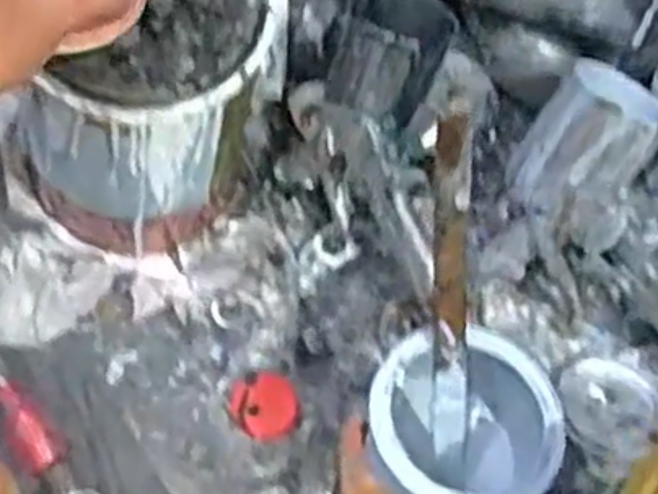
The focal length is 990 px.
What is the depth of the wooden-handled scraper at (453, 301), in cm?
56.6
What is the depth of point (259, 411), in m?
0.69
